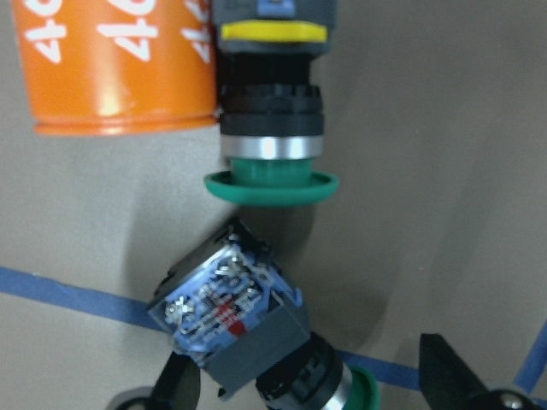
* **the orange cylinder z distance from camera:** 3.2 inches
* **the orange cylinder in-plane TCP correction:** left: 1.8 inches, then up: 3.7 inches
